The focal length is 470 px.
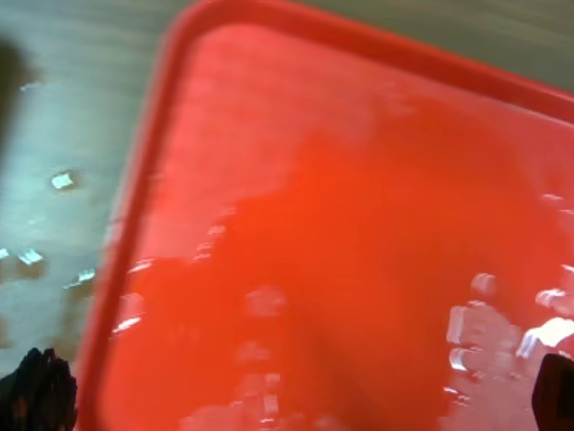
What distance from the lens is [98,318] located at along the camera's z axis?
0.26 metres

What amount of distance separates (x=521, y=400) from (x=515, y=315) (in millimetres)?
57

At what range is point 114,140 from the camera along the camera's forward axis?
0.928ft

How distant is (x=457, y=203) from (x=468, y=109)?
0.06 meters

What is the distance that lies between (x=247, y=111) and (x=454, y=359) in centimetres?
20.8

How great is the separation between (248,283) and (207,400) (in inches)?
2.87

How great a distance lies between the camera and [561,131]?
0.32 metres

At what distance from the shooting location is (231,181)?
28.8 centimetres

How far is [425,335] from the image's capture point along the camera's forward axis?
29.8 cm

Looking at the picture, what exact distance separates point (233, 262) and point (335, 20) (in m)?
0.16

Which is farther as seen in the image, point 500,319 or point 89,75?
point 500,319

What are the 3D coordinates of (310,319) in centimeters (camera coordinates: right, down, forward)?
(1.5, 6.5, 28.9)

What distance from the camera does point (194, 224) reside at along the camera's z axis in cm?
28.3

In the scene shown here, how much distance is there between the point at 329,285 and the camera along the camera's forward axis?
0.29 m

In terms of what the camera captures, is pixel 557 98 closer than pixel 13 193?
No

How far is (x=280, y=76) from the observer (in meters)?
0.29

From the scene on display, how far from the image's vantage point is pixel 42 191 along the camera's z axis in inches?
10.86

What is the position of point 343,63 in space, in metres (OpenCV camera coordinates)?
(0.037, -0.098, 0.301)

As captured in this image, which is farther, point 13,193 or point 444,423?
point 444,423

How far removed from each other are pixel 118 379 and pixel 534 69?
1.115 feet

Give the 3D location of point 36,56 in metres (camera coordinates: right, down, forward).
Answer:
(-0.148, -0.094, 0.280)
